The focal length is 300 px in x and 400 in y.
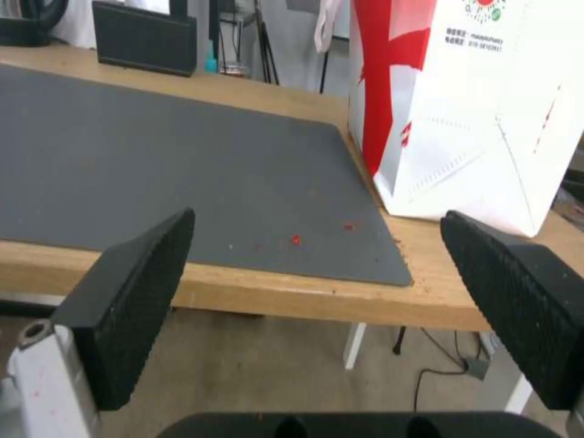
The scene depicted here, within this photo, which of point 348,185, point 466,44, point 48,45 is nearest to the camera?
point 466,44

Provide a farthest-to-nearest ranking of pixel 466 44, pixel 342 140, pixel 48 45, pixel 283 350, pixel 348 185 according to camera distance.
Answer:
pixel 283 350
pixel 48 45
pixel 342 140
pixel 348 185
pixel 466 44

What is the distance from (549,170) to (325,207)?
0.26m

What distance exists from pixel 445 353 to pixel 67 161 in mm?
1564

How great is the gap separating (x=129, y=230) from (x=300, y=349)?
1105 mm

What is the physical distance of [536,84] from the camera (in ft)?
0.99

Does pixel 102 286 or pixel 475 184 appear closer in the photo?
pixel 102 286

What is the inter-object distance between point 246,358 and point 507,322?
1194 millimetres

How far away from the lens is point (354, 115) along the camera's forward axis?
43.2 cm

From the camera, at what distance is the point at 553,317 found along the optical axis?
6.9 centimetres

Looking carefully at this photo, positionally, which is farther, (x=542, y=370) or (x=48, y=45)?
(x=48, y=45)

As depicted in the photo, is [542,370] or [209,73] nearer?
[542,370]

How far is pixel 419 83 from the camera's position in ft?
1.01

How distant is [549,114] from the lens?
0.31 metres

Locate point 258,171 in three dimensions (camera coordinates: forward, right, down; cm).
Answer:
(38.2, -4.7, -4.8)

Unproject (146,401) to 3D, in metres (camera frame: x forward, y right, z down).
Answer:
(0.985, -0.497, 0.456)

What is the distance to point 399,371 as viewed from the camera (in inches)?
50.83

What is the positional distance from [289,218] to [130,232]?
0.484 ft

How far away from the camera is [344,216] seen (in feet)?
1.09

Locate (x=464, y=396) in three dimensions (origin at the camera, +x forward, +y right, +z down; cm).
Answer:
(126.7, 73.1, 57.1)

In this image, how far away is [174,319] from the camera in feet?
4.07

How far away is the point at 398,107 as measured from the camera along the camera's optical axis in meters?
0.33

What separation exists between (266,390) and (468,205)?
949 millimetres
